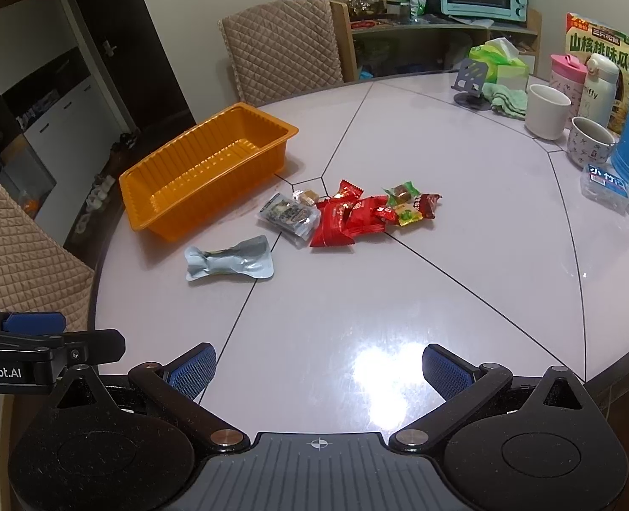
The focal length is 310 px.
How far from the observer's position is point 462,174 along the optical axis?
417 mm

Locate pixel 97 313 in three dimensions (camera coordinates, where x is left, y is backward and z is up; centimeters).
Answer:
(32.6, -38.8, -8.4)

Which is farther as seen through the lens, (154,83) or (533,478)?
(154,83)

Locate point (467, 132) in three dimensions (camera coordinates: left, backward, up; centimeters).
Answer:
(-26.9, -48.3, 22.2)

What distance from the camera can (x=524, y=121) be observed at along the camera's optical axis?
0.467 metres

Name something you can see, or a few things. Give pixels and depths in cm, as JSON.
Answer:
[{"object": "tissue box", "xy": [499, 65], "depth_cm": 51.3}]

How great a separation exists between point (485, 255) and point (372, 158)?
0.774 ft

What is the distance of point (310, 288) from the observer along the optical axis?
34.7 centimetres

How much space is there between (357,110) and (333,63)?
2.378 ft

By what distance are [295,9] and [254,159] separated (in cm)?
96.4

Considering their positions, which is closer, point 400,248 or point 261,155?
point 400,248

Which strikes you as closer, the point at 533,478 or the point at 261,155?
the point at 533,478

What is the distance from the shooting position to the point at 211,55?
1214mm

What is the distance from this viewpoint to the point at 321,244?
1.208ft

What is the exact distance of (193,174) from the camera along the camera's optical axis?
545 mm

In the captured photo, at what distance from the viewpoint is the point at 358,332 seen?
304mm

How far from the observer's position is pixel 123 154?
2.432m

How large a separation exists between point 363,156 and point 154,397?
469 mm
